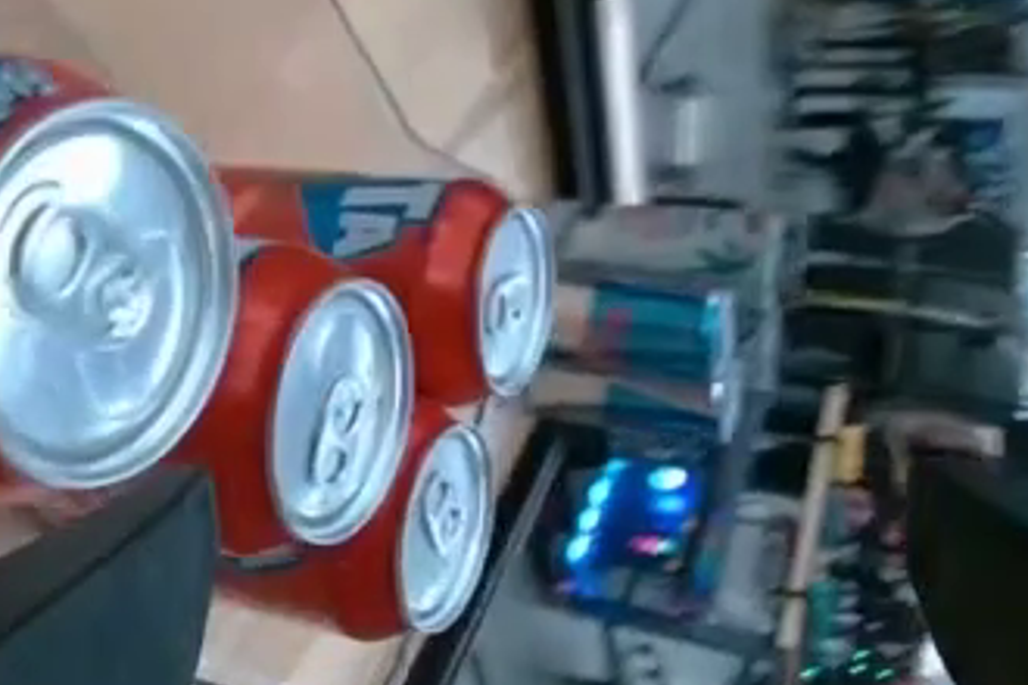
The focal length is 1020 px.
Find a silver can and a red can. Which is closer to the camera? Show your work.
Silver can: pixel (95, 250), depth ≈ 14.7 cm
Red can: pixel (356, 580), depth ≈ 25.1 cm
Compare the depths: 14.7 < 25.1
Closer to the camera: silver can
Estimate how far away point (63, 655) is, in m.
0.076
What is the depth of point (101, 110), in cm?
14.5
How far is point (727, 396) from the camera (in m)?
0.591
